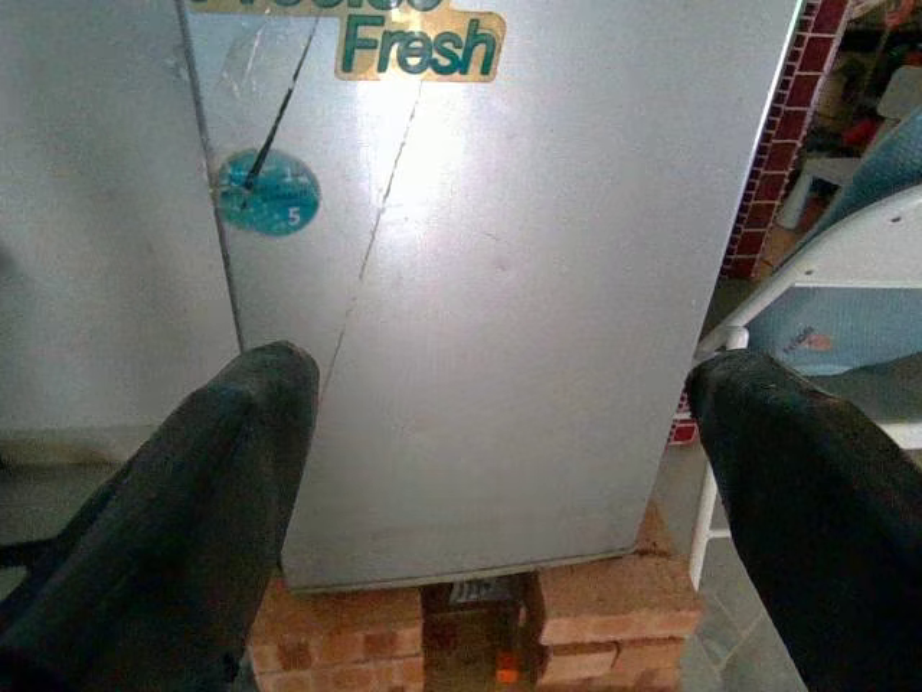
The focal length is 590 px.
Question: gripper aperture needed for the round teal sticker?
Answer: 77 millimeters.

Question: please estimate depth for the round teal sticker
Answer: 462 millimeters.

